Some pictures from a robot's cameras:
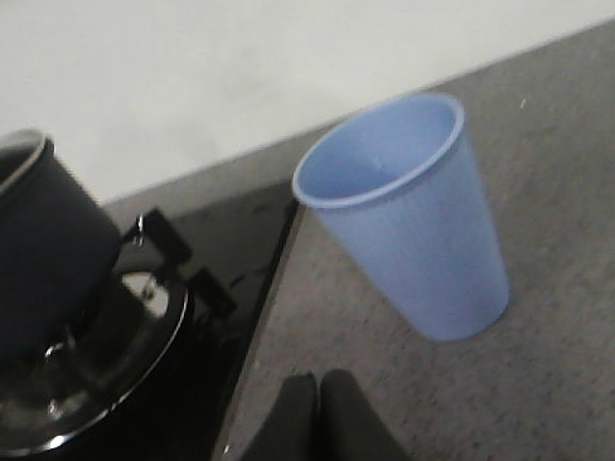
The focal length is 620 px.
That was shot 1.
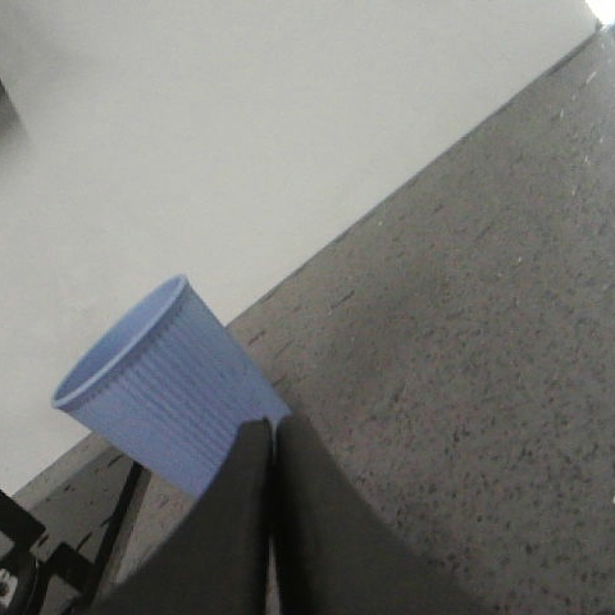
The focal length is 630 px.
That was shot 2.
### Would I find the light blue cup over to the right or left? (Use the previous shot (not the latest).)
right

